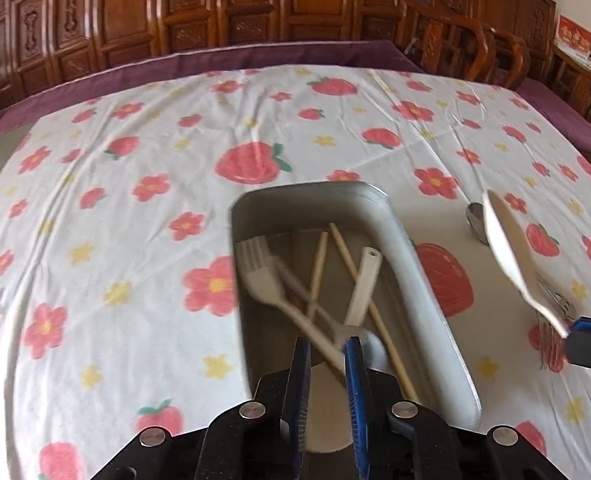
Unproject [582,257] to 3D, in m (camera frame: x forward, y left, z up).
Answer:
(0.281, -0.343, -0.013)

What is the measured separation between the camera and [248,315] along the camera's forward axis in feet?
0.77

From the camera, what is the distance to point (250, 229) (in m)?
0.26

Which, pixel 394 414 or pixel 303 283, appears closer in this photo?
pixel 394 414

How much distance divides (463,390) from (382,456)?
4.88 inches

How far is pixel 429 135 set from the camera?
0.41 metres

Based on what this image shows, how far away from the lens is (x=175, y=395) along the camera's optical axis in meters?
0.20

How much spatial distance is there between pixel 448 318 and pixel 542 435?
13.1 cm

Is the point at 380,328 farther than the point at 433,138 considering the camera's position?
No

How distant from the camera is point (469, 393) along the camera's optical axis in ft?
0.49

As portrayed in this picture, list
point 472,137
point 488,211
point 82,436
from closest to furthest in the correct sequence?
point 488,211 < point 82,436 < point 472,137

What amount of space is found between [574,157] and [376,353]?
0.58 m

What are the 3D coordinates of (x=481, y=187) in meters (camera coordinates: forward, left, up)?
(0.346, -0.222, 0.067)

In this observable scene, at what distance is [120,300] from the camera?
24.4 cm

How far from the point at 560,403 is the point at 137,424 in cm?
33.1

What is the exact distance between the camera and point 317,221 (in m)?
0.28

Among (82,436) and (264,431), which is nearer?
(264,431)

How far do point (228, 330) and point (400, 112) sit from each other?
400 mm

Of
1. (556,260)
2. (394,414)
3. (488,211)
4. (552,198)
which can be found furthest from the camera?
(552,198)

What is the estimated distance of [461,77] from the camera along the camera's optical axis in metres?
0.75

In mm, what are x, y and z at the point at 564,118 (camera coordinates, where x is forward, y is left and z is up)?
(779, -896, 447)

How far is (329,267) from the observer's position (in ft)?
0.87

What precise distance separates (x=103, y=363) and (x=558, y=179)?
2.004 ft
